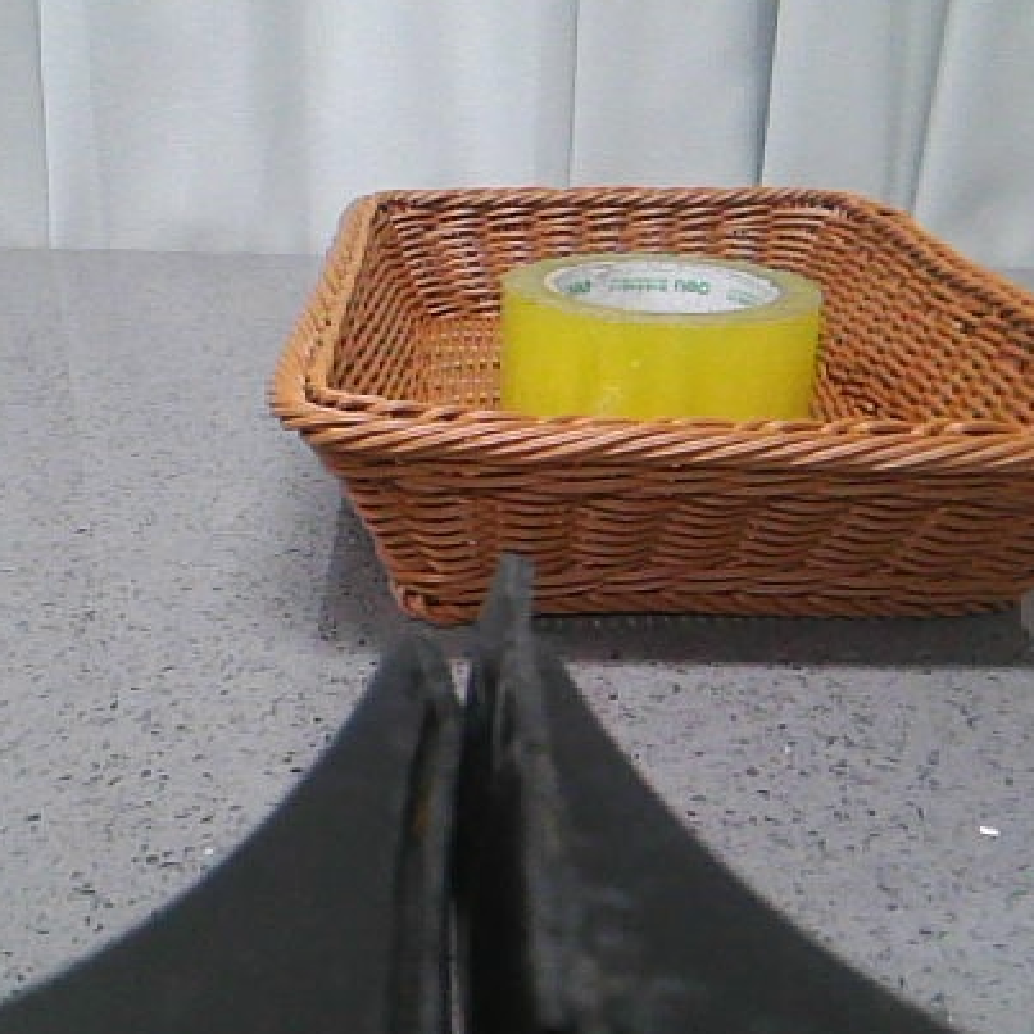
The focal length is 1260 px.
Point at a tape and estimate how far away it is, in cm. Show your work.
Pixel: (637, 337)
Edge pixels: (500, 332), (816, 339)
Span in the image = √((816 - 500)² + (339 - 332)²) = 316 px
Actual span ≈ 10.5 cm
Distance = focal length × actual span / span in the image = 1260 × 10.5 / 316 = 41.9 cm
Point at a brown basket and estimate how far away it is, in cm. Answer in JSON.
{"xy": [983, 434], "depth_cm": 29.9}
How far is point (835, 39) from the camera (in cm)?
73.3
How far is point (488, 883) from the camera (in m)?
0.087
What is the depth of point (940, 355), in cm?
44.8
